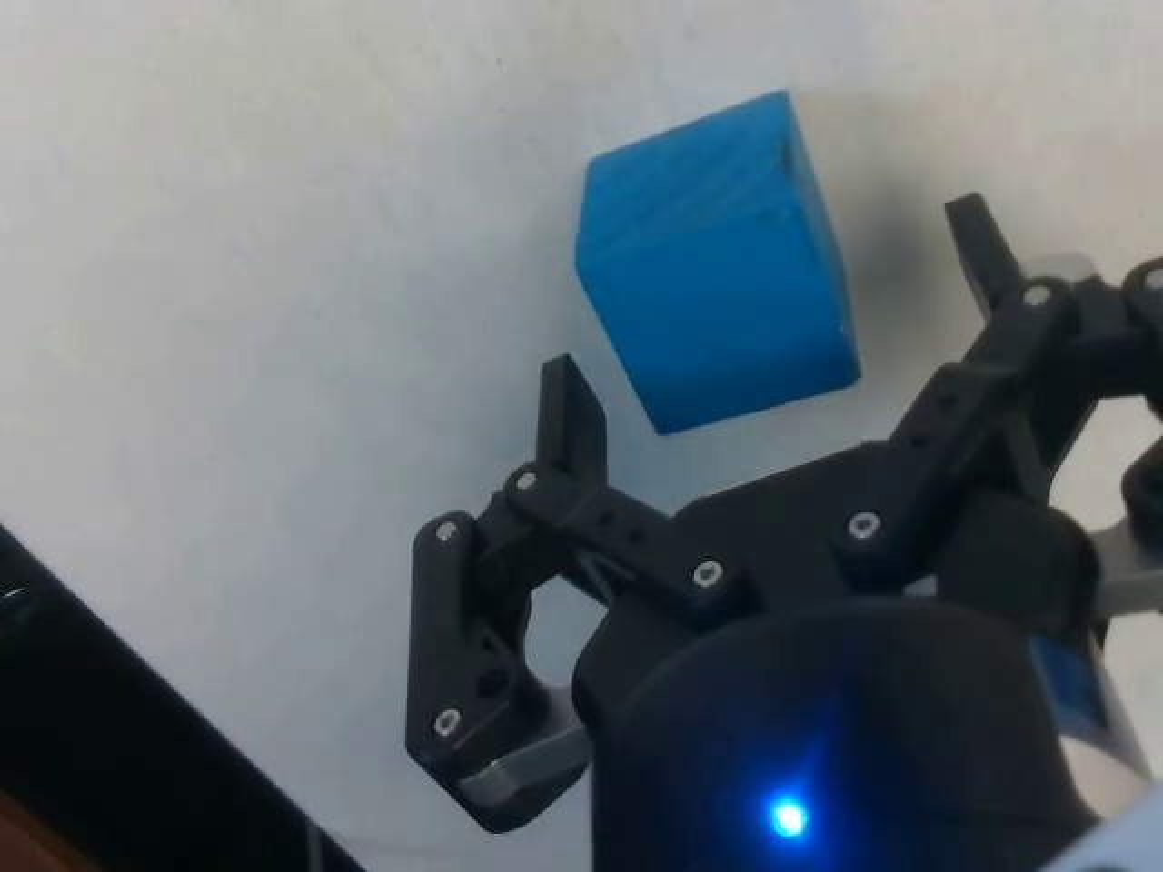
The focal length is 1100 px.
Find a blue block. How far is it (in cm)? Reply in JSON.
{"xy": [720, 260], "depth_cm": 22.0}
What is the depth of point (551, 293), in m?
0.291
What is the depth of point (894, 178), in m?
0.260
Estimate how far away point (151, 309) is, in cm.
30.7
